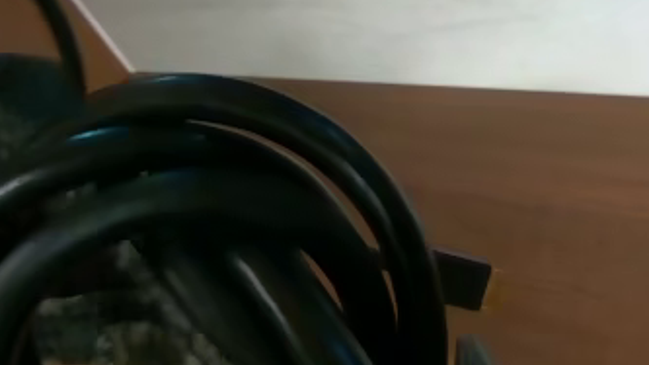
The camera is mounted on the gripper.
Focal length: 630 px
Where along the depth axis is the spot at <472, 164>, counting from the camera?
61.8 cm
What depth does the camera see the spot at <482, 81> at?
68.9 cm
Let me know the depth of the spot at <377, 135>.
71.4 cm
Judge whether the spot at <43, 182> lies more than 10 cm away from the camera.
No
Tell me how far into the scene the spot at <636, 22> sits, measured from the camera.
53.1 cm
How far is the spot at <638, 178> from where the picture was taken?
52.2 cm
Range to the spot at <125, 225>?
7.7 cm
